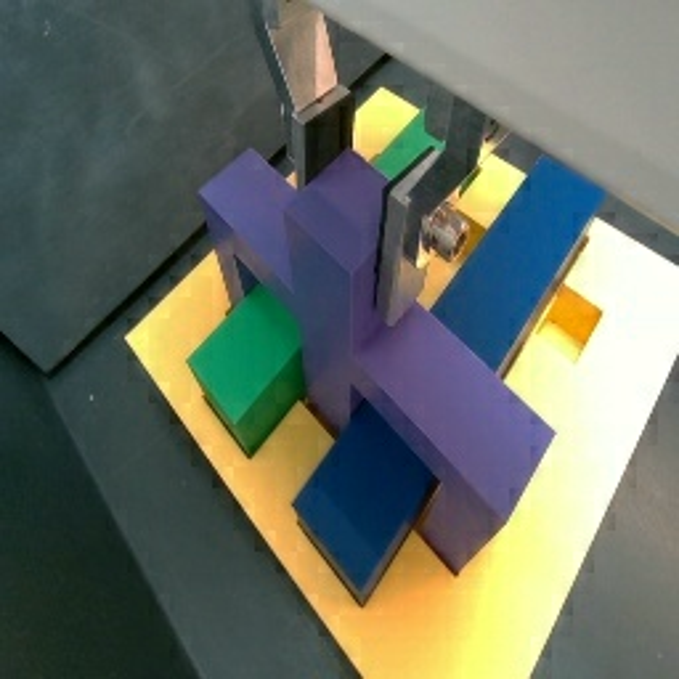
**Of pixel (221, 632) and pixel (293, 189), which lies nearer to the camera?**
pixel (293, 189)

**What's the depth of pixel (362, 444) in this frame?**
0.170 meters

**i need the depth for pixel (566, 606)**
0.211 meters

